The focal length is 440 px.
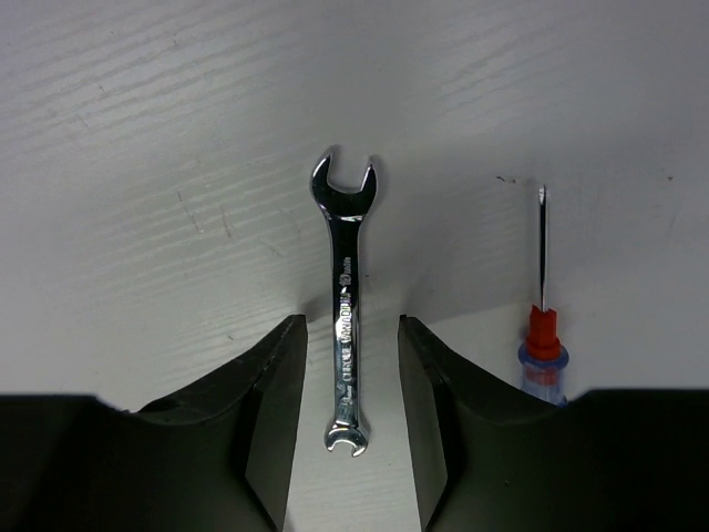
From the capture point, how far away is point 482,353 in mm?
156

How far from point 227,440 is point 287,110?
0.307 feet

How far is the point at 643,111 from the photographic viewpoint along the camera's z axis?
0.119m

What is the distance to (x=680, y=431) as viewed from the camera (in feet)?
0.104

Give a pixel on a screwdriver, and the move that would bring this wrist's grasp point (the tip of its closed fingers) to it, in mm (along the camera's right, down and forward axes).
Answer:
[542,333], offset (62, 2, -8)

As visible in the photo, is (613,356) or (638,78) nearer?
(638,78)

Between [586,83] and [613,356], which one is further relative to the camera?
[613,356]

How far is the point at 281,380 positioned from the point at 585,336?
11.0 cm

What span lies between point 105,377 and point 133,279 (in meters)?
0.049

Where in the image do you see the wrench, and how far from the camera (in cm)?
[343, 299], 14.7 cm

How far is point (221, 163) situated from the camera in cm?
13.2

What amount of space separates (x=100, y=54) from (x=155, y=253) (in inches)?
2.38

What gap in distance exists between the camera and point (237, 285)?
0.491 ft

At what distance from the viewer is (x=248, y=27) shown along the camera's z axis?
116mm

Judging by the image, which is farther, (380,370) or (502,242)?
(380,370)

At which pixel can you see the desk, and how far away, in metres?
(166,165), 0.133 metres

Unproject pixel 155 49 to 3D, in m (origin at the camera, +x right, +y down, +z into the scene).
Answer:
(-0.054, -0.059, 0.119)

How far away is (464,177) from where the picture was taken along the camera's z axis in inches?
5.11

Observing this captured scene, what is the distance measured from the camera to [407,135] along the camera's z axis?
125 millimetres

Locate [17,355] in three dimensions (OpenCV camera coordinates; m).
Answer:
(-0.130, 0.036, 0.168)
